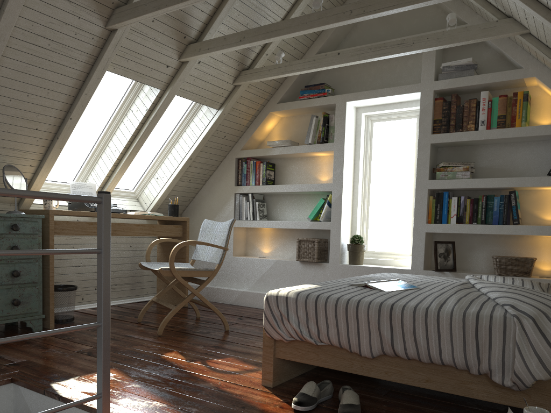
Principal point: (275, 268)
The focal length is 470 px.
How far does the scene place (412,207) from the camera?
389 cm

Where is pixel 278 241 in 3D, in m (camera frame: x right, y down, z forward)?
(0.03, -0.25, 4.50)

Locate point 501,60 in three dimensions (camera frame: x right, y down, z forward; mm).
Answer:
(1614, -1484, 3383)

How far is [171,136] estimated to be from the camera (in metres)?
4.18

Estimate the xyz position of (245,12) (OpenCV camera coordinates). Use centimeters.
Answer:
(-21, -178, 330)

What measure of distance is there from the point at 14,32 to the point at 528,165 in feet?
10.9

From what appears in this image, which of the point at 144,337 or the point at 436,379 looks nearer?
the point at 436,379

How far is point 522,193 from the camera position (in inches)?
132

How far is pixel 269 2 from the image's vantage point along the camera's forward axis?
3.36 m

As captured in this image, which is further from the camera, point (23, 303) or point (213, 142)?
point (213, 142)

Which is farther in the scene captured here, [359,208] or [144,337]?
[359,208]

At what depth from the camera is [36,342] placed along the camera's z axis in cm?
284

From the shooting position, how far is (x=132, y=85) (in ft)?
11.5

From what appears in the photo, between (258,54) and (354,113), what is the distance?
0.92 m

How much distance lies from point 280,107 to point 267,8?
2.99 ft

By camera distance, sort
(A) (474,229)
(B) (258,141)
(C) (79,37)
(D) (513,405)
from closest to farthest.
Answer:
1. (D) (513,405)
2. (C) (79,37)
3. (A) (474,229)
4. (B) (258,141)

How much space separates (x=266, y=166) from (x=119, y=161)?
130 cm

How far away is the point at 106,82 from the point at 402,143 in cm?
237

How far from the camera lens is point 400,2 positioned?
95.6 inches

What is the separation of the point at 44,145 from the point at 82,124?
0.46 m

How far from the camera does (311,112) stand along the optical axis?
4.22 m

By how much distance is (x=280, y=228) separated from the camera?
448 cm

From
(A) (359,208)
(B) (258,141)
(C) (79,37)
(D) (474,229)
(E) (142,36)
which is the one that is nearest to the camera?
(C) (79,37)
